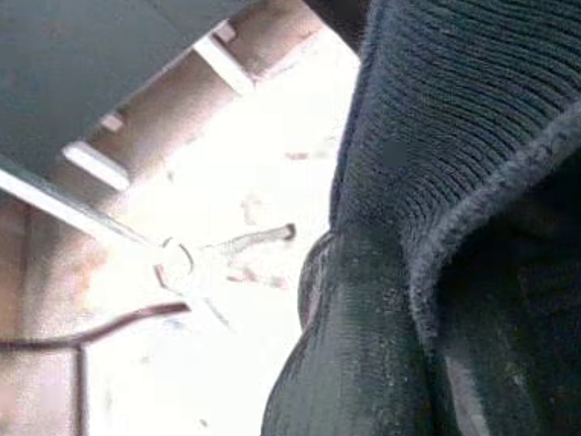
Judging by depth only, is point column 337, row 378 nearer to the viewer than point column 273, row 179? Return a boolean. true
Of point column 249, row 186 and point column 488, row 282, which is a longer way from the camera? point column 249, row 186
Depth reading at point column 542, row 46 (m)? 0.057 m
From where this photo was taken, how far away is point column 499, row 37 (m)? 0.060 m
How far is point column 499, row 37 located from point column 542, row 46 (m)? 0.005 m
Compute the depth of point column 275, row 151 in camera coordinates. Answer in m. 1.177 m
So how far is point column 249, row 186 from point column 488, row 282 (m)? 1.112 m
